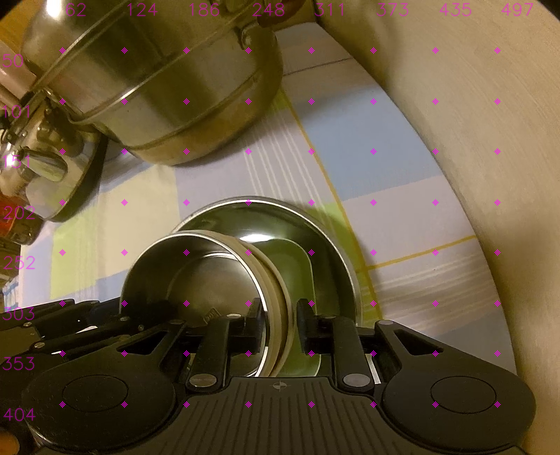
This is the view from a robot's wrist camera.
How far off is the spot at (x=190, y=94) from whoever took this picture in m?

0.209

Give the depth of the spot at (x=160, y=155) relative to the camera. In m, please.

0.272

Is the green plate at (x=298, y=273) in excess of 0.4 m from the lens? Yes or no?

No.

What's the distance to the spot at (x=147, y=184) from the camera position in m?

0.338

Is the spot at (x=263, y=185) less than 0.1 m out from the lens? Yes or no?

No.

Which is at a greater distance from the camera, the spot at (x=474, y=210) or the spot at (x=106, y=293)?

spot at (x=106, y=293)

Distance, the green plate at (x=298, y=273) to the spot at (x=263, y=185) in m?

0.114

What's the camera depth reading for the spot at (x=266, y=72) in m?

0.251

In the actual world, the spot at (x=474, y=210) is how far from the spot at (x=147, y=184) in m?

0.410

